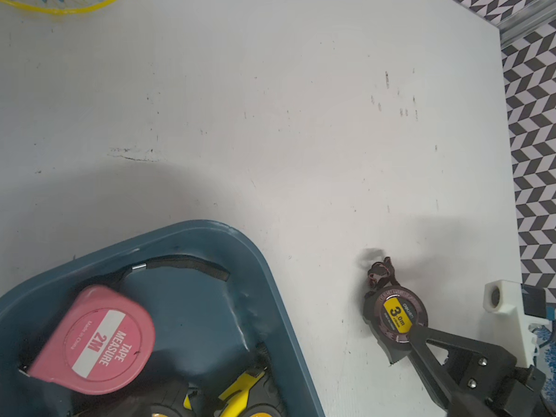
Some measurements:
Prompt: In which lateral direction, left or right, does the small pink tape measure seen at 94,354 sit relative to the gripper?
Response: left

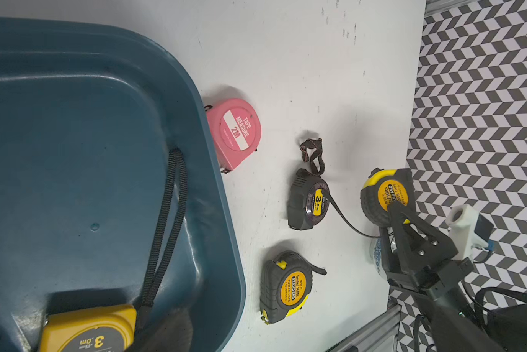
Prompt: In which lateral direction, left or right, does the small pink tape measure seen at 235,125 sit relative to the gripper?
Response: left

